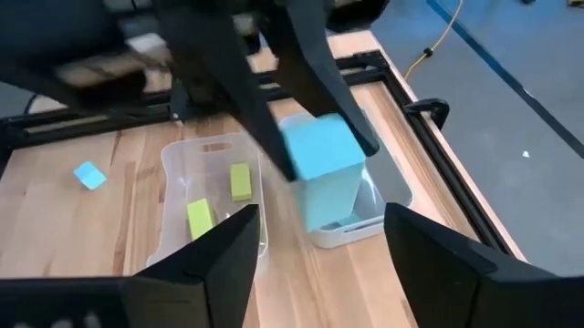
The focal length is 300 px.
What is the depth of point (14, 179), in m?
0.510
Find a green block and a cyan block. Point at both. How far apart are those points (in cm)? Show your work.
Green block: at (240, 173), depth ≈ 47.4 cm
Cyan block: at (89, 176), depth ≈ 47.6 cm
Offset across the image ≈ 24.6 cm
Depth offset = 47.6 − 47.4 = 0.2 cm
Total distance = √(offset across the image² + depth offset²) = √(24.6² + 0.2²) = 24.6 cm
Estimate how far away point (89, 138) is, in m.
0.560
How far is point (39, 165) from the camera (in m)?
0.526
